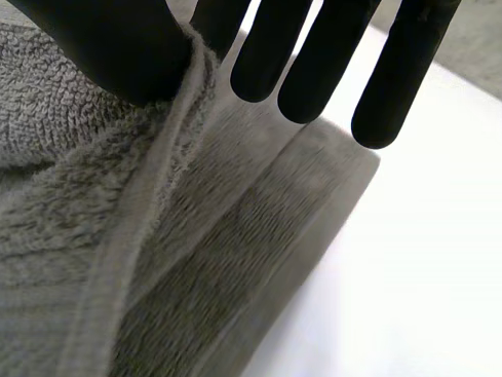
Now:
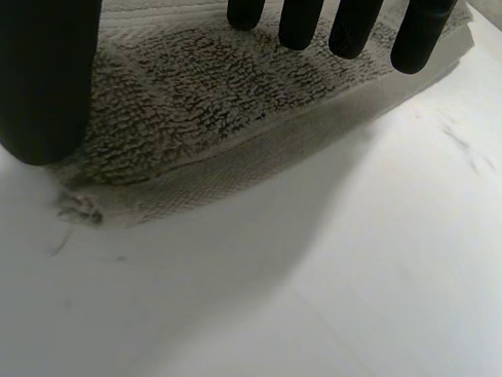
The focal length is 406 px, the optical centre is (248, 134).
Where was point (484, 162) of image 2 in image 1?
[429, 212]
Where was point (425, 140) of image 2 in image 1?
[387, 213]
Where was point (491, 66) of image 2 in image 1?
[420, 105]
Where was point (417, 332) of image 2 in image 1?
[412, 365]
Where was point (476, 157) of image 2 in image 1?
[424, 210]
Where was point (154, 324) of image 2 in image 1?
out of view
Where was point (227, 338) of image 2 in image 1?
out of view
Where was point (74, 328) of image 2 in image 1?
out of view
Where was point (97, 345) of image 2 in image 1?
out of view
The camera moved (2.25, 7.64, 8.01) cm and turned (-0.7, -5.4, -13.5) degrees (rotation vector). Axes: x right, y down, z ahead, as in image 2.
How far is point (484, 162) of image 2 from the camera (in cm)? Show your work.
In image 1: (429, 212)
Lens distortion: small
With the camera's turn undone = (429, 212) rotated by (0.7, 5.4, 13.5) degrees = (452, 257)
Shift in y = 257 - 162 = 95 px
Pixels from centre = 257 - 134 = 123 px
Depth = (focal length × move down - pixels from centre × move ahead) / shift = (406 × 7.64 - 123 × 8.01) / 95 = (3101.84 - 985.23) / 95 = 2116.61 / 95 = 22.3 cm
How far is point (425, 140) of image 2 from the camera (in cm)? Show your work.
In image 1: (387, 213)
Lens distortion: small
With the camera's turn undone = (387, 213) rotated by (0.7, 5.4, 13.5) degrees = (408, 246)
Shift in y = 246 - 140 = 106 px
Pixels from centre = 246 - 134 = 112 px
Depth = (focal length × move down - pixels from centre × move ahead) / shift = (406 × 7.64 - 112 × 8.01) / 106 = (3101.84 - 897.12) / 106 = 2204.72 / 106 = 20.8 cm
